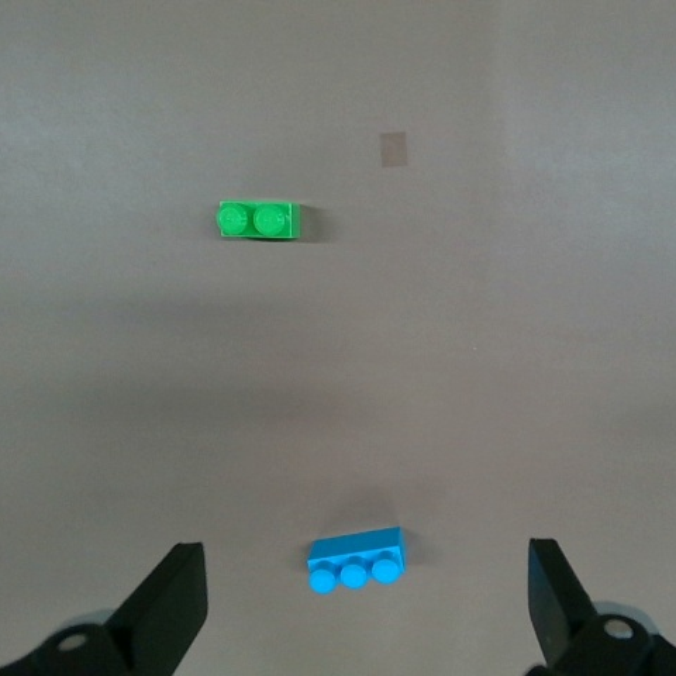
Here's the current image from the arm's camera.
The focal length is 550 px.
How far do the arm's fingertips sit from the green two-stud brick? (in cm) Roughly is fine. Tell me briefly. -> Approximately 37 cm.
